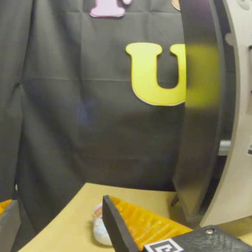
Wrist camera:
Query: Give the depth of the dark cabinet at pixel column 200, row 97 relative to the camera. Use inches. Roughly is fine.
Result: 23 in
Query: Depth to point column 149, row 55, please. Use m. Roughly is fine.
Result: 0.94 m
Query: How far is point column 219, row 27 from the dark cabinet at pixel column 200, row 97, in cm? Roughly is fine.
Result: 23 cm
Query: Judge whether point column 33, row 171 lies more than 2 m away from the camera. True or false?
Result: false
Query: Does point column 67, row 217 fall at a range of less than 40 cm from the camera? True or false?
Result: false
